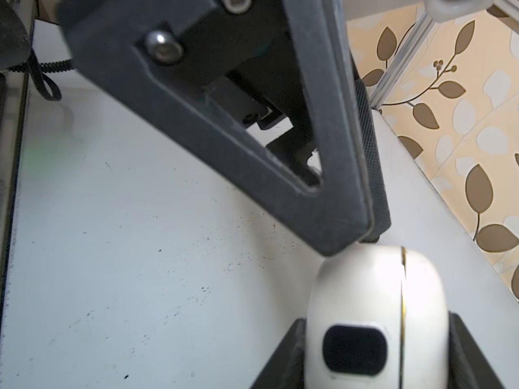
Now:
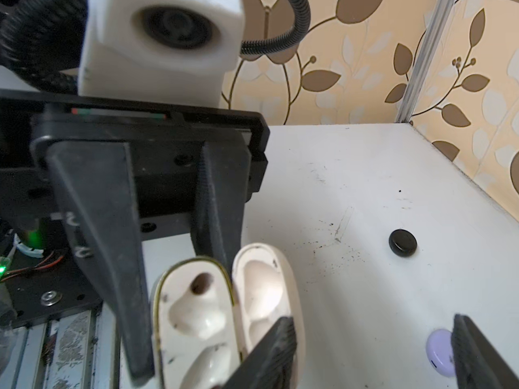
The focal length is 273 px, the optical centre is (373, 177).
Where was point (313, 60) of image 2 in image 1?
hidden
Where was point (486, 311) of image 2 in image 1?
hidden
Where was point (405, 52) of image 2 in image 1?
[390, 38]
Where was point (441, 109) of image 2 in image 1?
[413, 106]
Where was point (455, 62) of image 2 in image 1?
[437, 64]
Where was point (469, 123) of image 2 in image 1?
[437, 126]
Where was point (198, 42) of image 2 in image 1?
moved
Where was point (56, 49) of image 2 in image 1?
out of view
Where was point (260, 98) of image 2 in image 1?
hidden
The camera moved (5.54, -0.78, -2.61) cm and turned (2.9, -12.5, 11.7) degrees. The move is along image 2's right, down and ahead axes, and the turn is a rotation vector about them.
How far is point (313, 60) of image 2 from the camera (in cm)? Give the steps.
Match in image 1: hidden, so can't triangulate
Depth ≈ 68.0 cm
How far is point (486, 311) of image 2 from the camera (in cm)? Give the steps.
Match in image 1: hidden, so can't triangulate
Depth ≈ 42.6 cm
